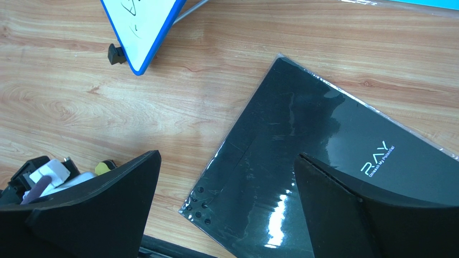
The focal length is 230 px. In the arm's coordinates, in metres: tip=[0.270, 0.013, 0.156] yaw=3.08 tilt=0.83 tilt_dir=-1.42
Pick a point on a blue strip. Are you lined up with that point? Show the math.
Blue strip: pixel (158, 41)
Where the gripper would land if lowered vertically: (252, 134)
Gap right in the picture ~ -0.082 m
Gap up in the picture ~ 0.095 m
Picture right, in the arm's axes = (cos(yaw), sin(yaw)) = (cos(3.08), sin(3.08)) = (-0.998, 0.062)
Picture up, in the arm's axes = (-sin(yaw), cos(yaw)) = (-0.062, -0.998)
Move = gap right * picture right + gap up * picture up = -0.082 * (-0.998, 0.062) + 0.095 * (-0.062, -0.998) = (0.076, -0.100) m
Target = tip + move = (0.270, 0.013) + (0.076, -0.100) = (0.346, -0.087) m
Distance to move = sqrt(0.076**2 + (-0.100)**2) = 0.126 m
Lined up (within 0.02 m)? 0.126 >= 0.02, so no
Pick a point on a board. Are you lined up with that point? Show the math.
Board: pixel (142, 18)
Where the gripper would land if lowered vertically: (252, 134)
Gap right in the picture ~ -0.103 m
Gap up in the picture ~ 0.122 m
Picture right, in the arm's axes = (cos(yaw), sin(yaw)) = (cos(3.08), sin(3.08)) = (-0.998, 0.062)
Picture up, in the arm's axes = (-sin(yaw), cos(yaw)) = (-0.062, -0.998)
Move = gap right * picture right + gap up * picture up = -0.103 * (-0.998, 0.062) + 0.122 * (-0.062, -0.998) = (0.095, -0.128) m
Target = tip + move = (0.270, 0.013) + (0.095, -0.128) = (0.365, -0.115) m
Distance to move = sqrt(0.095**2 + (-0.128)**2) = 0.159 m
Lined up (within 0.02 m)? 0.159 >= 0.02, so no
